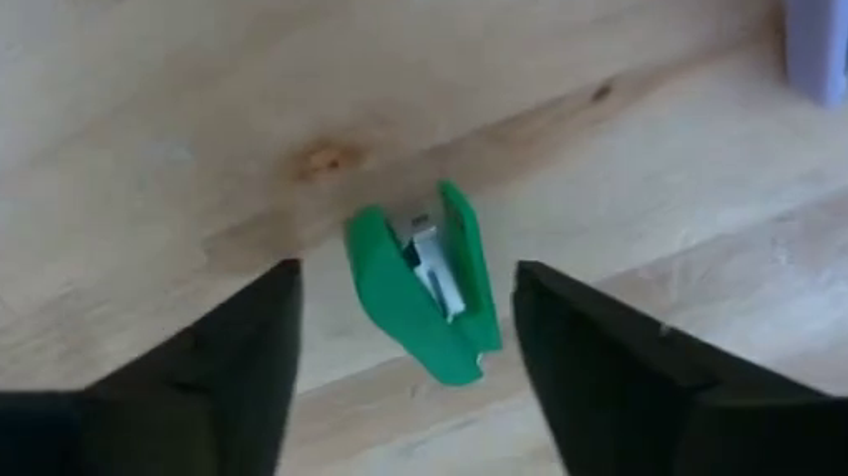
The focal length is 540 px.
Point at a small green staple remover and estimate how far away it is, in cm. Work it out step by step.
Location: (419, 266)
Edge pixels: (361, 305), (487, 275)
Size in the image = sqrt((487 - 361)^2 + (305 - 275)^2) = 130 px
True size: about 2.7 cm
Depth = focal length * true size / size in the image = 540 * 2.7 / 130 = 11.2 cm
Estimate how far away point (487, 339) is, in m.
0.118
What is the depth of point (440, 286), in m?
0.114
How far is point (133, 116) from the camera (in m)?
0.104
